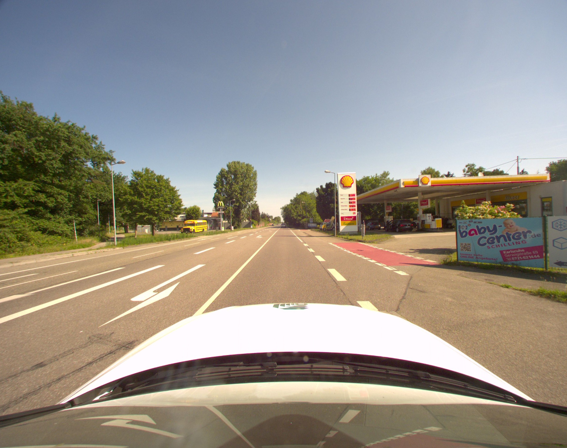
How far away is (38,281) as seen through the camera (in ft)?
20.9

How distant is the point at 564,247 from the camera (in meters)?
5.62

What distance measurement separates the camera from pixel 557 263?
5688 mm

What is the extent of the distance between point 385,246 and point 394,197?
21618mm

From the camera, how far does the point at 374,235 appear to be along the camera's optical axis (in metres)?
21.4

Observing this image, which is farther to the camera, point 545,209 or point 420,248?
point 545,209

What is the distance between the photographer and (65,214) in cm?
2408

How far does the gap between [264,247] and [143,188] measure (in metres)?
22.9

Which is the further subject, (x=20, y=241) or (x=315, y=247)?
(x=20, y=241)

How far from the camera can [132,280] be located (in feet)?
19.1

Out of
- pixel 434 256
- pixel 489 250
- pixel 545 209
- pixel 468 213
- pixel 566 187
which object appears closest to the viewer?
pixel 489 250

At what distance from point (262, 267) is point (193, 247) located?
9250 millimetres

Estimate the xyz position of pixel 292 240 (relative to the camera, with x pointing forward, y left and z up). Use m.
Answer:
(18.63, -0.43, -1.54)

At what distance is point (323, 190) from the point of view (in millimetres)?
55001

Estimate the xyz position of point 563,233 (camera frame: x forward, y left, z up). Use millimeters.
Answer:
(5616, -7314, -289)

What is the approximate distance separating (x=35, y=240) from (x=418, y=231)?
3568 cm

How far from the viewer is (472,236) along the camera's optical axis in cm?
710

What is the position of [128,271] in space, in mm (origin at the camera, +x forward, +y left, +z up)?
(7023, 5261, -1604)

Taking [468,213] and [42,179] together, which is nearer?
[468,213]

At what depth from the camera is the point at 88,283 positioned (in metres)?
5.68

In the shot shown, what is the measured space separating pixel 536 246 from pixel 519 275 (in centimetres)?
128

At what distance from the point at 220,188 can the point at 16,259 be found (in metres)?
69.0

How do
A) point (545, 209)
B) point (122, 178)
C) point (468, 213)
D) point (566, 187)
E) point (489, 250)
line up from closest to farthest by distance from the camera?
point (489, 250), point (468, 213), point (566, 187), point (545, 209), point (122, 178)
